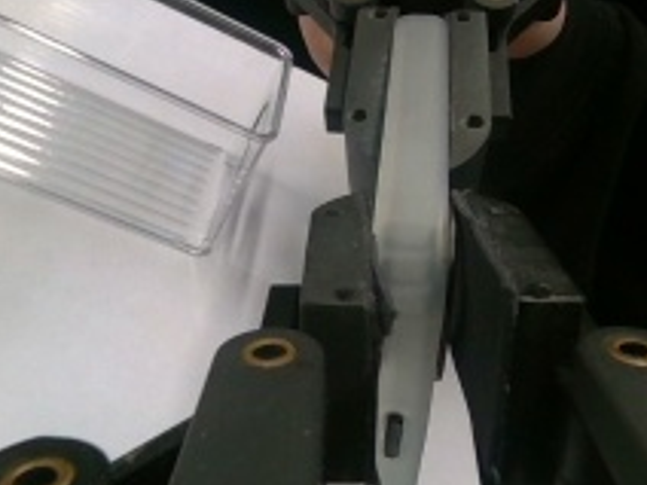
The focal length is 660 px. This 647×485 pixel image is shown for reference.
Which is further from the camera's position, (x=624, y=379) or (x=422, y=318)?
(x=422, y=318)

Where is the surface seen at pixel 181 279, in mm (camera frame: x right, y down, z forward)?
(-63, 16, 298)

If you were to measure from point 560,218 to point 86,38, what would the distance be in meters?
0.290

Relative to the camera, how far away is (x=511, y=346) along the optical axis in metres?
0.075

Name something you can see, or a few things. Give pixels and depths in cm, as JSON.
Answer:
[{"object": "case", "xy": [407, 254], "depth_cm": 9.3}]

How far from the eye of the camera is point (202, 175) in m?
0.357

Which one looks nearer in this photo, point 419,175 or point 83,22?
point 419,175

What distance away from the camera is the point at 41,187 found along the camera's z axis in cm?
29.7

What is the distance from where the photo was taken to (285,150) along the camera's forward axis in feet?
1.357

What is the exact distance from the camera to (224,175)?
0.365 m

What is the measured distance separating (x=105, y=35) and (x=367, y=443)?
0.390 metres

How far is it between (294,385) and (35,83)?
330 millimetres

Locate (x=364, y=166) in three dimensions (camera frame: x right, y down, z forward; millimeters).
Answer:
(8, -14, 123)

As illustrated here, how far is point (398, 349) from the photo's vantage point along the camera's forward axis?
0.325 feet

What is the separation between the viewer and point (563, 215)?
1.110ft

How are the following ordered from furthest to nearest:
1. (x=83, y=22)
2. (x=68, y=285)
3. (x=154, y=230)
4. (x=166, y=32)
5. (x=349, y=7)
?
(x=166, y=32) > (x=83, y=22) > (x=154, y=230) > (x=68, y=285) > (x=349, y=7)

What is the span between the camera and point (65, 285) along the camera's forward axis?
0.876 ft
